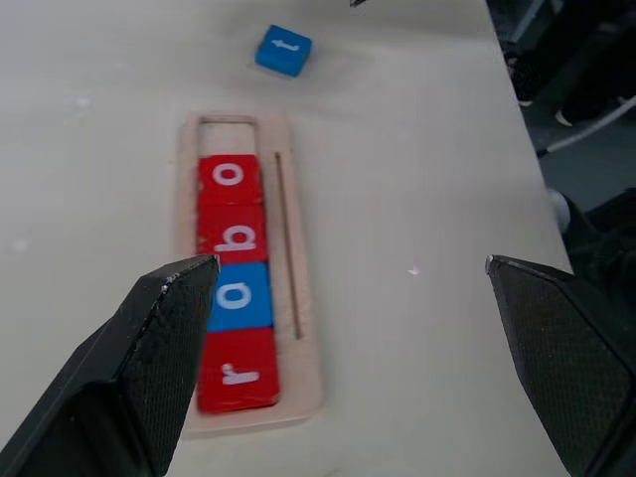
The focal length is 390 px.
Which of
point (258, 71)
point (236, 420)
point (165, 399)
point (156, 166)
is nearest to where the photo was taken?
point (165, 399)

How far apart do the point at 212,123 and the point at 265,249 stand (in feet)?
0.289

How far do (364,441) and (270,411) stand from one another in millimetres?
39

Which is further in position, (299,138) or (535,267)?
(299,138)

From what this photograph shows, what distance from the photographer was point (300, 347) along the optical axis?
0.534 ft

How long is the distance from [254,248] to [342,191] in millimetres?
60

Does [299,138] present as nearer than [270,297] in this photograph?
No

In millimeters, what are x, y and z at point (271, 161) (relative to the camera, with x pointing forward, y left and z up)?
(212, 25, 42)

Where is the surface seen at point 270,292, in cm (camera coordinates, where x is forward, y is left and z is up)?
(17.3, 2.1, -2.3)

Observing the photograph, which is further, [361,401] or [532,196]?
[532,196]

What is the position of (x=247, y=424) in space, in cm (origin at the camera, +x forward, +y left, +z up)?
(14.6, 2.6, -6.9)

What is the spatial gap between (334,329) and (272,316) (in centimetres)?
2.9

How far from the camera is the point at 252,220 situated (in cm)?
18.5

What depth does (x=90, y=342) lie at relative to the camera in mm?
63

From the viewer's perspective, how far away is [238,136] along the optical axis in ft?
0.713

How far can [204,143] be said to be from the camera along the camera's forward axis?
0.212 metres

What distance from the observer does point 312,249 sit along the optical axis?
0.191 metres

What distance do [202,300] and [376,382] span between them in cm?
10.2

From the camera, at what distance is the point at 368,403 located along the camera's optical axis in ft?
0.527

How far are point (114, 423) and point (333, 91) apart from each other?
22.5 centimetres

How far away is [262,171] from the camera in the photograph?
0.208m

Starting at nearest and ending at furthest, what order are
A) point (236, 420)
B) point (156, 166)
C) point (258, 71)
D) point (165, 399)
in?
point (165, 399)
point (236, 420)
point (156, 166)
point (258, 71)

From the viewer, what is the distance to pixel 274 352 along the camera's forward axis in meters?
0.157
